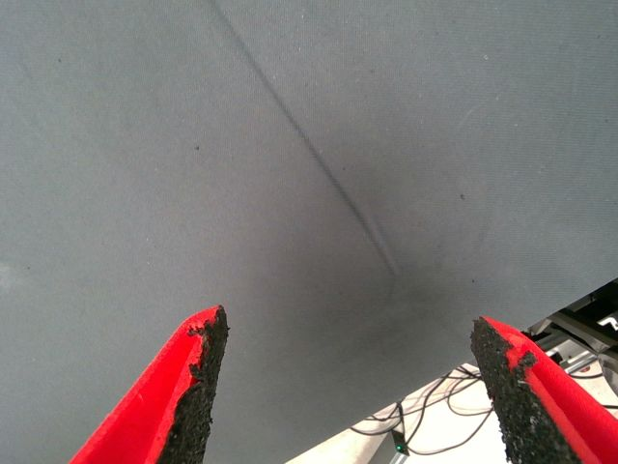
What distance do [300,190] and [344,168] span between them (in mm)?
23

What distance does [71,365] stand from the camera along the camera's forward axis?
0.206m

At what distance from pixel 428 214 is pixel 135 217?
5.70 inches

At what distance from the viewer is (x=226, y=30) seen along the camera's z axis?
16.2cm

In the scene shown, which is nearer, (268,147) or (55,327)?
(268,147)

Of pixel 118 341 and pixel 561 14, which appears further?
pixel 118 341

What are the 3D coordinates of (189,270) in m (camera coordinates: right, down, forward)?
(-0.065, 0.018, 0.192)

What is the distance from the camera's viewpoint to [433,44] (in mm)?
166

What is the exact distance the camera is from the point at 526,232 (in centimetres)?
19.1

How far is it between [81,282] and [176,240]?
0.184 ft

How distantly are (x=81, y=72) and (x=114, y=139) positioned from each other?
31 millimetres

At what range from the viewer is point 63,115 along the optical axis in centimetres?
17.0

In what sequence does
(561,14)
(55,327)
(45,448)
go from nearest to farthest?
(561,14), (55,327), (45,448)

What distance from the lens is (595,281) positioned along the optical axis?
0.198 m

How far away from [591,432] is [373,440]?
1.435 metres

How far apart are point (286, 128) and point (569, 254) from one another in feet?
0.521

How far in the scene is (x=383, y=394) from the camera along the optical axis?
0.706 feet

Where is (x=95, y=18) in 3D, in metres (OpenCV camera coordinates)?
(-0.095, -0.093, 0.159)

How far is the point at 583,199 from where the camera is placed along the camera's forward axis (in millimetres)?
187

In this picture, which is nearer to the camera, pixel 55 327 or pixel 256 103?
pixel 256 103

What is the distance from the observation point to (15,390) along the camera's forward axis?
0.688ft

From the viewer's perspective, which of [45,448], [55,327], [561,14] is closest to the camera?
[561,14]

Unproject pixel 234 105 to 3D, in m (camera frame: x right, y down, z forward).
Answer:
(-0.037, -0.059, 0.171)
